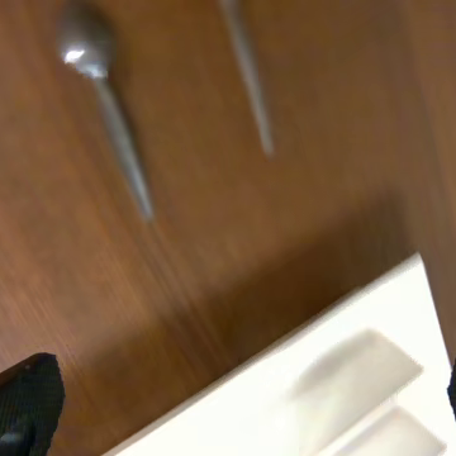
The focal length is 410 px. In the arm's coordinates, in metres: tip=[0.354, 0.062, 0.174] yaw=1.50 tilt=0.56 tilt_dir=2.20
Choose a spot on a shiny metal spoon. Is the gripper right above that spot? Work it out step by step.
Shiny metal spoon: pixel (88, 42)
Going straight down, the gripper lands at: (133, 252)
Error right in the image ≈ -0.023 m
Error up in the image ≈ 0.125 m
Image right, in the arm's axes = (cos(yaw), sin(yaw)) = (cos(1.50), sin(1.50)) = (0.071, 0.997)
Image up, in the arm's axes = (-sin(yaw), cos(yaw)) = (-0.997, 0.071)
Move = error right · image right + error up · image up = -0.023 · (0.071, 0.997) + 0.125 · (-0.997, 0.071) = (-0.126, -0.014) m
Target = tip + move = (0.354, 0.062) + (-0.126, -0.014) = (0.228, 0.048) m
Length of the move = √((-0.126)² + (-0.014)²) = 0.127 m
Lined up (within 0.02 m)? 0.127 ≥ 0.02, so no
